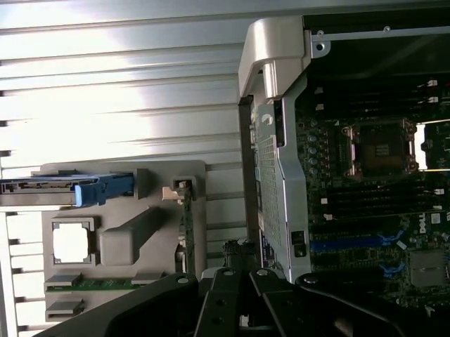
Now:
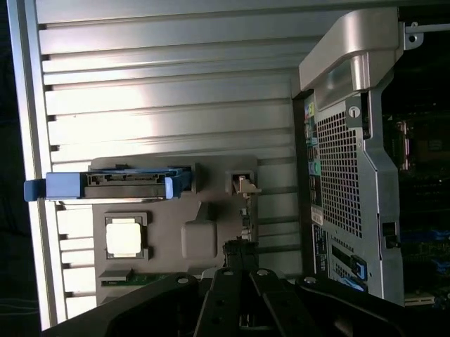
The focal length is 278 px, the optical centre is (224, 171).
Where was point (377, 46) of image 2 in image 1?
[283, 54]
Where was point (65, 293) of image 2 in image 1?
[15, 298]
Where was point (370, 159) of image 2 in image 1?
[281, 167]
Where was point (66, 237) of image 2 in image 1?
[17, 242]
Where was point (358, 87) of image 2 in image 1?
[269, 95]
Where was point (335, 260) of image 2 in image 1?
hidden
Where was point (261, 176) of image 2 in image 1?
[210, 181]
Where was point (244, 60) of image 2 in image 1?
[192, 66]
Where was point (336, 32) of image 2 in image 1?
[249, 40]
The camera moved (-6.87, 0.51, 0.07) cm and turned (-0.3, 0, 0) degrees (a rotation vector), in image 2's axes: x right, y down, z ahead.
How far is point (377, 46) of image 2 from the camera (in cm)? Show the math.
Same point in image 1: (283, 54)
Lens distortion: small
Corrected for the turn = (283, 54) rotated by (0.3, 0, 0) degrees = (283, 52)
Disparity in x = 283 − 377 = -94 px
Pixels from centre = 283 − 224 = 59 px
Depth = (focal length × move right − pixels from centre × move ahead) ÷ disparity = (278 × (-6.87) − 59 × 0.07) ÷ (-94) = (-1909.86 − 4.13) ÷ (-94) = -1913.99 ÷ (-94) = 20.4 cm
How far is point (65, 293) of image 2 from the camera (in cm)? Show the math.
Same point in image 1: (15, 298)
Lens distortion: small
Corrected for the turn = (15, 298) rotated by (0.3, 0, 0) degrees = (15, 296)
Disparity in x = 15 − 65 = -50 px
Pixels from centre = 15 − 224 = -209 px
Depth = (focal length × move right − pixels from centre × move ahead) ÷ disparity = (278 × (-6.87) − (-209) × 0.07) ÷ (-50) = (-1909.86 − (-14.63)) ÷ (-50) = -1895.23 ÷ (-50) = 37.9 cm
